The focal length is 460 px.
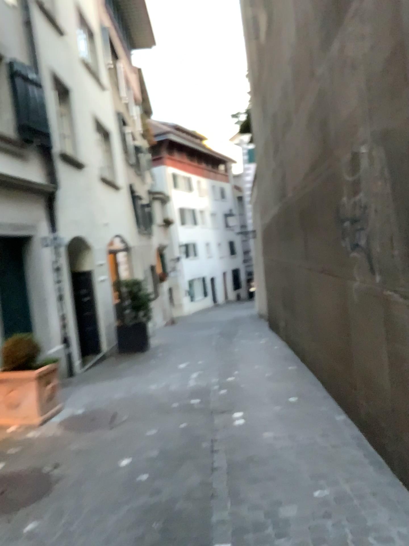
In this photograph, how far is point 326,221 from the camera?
12.8ft

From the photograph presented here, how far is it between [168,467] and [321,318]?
2001 mm

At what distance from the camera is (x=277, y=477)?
2961 mm

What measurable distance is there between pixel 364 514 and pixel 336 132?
2431 millimetres

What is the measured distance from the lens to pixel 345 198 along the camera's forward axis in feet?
10.6

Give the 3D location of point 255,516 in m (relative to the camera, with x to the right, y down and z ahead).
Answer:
(0.29, 1.39, 2.56)

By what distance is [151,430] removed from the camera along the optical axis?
4.12 meters

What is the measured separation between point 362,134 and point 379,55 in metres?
0.47

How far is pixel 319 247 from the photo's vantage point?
4.26m

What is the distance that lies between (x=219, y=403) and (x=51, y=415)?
1.80m

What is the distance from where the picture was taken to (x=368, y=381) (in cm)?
305

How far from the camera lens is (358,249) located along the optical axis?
301 cm

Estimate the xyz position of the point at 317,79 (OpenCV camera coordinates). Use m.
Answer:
(0.93, -1.54, 3.76)

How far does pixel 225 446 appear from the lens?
11.8 ft

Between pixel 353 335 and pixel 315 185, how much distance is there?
1.51 m

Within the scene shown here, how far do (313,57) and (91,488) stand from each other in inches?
148

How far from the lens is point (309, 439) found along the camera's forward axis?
11.6ft

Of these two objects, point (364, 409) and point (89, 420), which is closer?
point (364, 409)

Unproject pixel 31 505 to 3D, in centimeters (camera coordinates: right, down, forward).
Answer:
(-110, 153, 295)
